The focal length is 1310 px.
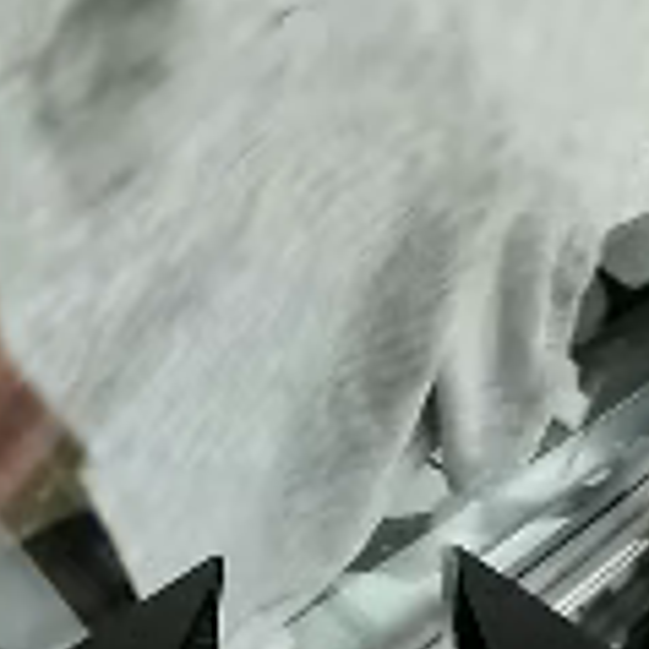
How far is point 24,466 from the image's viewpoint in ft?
0.769

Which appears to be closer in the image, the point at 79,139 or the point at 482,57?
the point at 79,139

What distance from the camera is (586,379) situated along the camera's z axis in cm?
46.8

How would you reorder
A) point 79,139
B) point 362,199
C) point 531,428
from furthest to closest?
point 531,428
point 362,199
point 79,139

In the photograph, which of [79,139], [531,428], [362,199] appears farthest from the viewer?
[531,428]

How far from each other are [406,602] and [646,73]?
20.7cm

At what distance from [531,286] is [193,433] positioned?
0.335ft

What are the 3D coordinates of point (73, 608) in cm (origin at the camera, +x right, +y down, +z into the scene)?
(-5.4, 6.1, 27.8)

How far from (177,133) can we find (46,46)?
0.034 m

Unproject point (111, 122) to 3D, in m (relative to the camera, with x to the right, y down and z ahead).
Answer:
(-0.032, -0.031, 0.201)

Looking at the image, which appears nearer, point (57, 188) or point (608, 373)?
point (57, 188)

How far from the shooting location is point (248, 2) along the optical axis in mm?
208

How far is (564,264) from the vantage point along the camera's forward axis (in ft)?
1.098

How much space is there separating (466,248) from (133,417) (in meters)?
0.094

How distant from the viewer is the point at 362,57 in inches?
9.41

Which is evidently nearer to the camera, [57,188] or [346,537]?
[57,188]

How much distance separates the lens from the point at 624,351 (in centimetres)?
48.6

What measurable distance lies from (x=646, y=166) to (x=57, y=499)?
0.198 meters

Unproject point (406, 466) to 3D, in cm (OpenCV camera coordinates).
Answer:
(2.3, 4.1, 37.4)

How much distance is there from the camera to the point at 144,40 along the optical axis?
19.6 centimetres

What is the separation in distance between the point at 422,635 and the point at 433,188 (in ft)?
0.843

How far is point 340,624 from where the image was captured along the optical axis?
0.414 m

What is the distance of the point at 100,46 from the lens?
19.1cm
